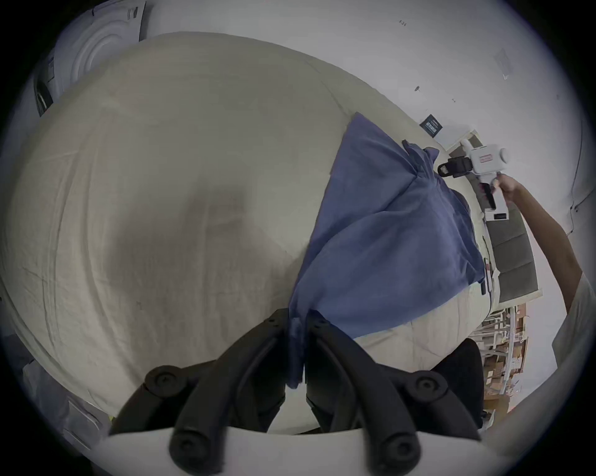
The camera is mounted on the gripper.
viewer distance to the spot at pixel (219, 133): 0.155 metres
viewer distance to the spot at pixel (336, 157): 0.212 metres
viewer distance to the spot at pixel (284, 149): 0.181 metres
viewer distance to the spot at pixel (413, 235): 0.212 metres
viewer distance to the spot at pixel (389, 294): 0.169 metres
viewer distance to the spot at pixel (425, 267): 0.205 metres
